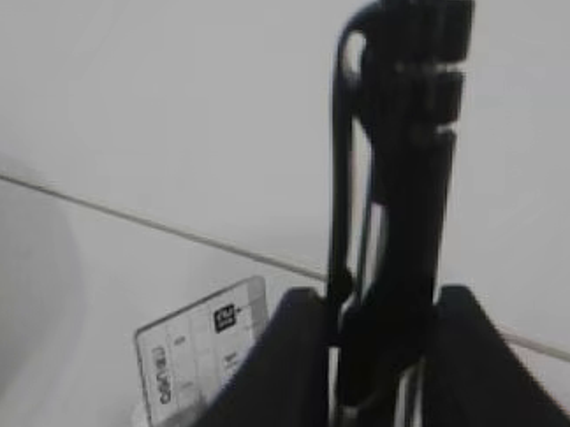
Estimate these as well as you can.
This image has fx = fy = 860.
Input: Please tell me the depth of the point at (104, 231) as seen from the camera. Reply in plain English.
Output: About 37.2 cm.
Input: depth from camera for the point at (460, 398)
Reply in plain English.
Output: Approximately 8.8 cm.
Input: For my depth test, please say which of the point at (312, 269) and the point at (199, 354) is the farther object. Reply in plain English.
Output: It's the point at (312, 269).
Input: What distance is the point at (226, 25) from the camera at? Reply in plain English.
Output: About 45.1 cm.
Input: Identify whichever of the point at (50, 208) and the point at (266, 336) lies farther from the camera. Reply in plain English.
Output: I think the point at (50, 208).
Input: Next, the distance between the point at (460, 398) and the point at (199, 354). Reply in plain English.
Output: Looks like 9.0 cm.
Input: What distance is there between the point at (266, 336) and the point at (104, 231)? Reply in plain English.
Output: My estimate is 27.8 cm.
